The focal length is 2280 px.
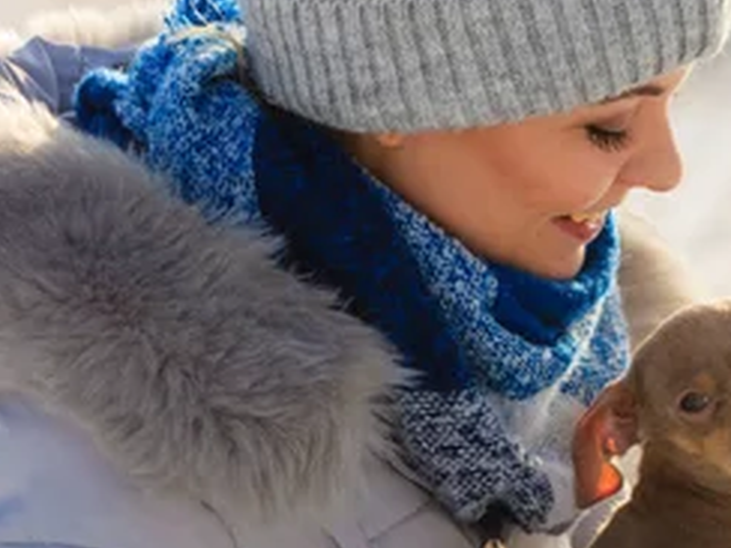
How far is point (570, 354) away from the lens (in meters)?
2.06

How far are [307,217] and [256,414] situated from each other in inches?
9.5

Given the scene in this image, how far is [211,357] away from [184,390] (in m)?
0.04

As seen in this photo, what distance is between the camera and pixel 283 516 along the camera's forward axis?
184 cm

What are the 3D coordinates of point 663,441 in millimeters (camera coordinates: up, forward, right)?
(-142, 1919, 251)

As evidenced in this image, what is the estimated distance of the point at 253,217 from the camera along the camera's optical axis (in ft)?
6.50

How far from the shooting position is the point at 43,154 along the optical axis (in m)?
1.96

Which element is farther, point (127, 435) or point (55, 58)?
point (55, 58)

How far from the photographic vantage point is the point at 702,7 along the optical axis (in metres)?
1.99

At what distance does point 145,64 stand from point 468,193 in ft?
1.09

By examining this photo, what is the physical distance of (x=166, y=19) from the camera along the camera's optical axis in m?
2.36

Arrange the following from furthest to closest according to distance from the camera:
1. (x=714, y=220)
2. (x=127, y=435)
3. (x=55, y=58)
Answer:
1. (x=714, y=220)
2. (x=55, y=58)
3. (x=127, y=435)

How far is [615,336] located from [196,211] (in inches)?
20.1

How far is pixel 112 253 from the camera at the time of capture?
6.21 feet

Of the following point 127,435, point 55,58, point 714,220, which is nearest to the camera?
point 127,435

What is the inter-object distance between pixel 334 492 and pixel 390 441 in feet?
0.36

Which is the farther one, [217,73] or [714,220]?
[714,220]

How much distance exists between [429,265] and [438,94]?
0.50 ft

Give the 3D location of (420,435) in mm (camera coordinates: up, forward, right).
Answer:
(-137, 1947, 47)

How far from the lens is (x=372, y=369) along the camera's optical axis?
1.89 meters

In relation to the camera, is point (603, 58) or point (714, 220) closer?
point (603, 58)

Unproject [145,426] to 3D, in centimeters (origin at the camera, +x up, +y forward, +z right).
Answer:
(-12, 180, -17)

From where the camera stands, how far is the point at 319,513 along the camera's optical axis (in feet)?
6.08
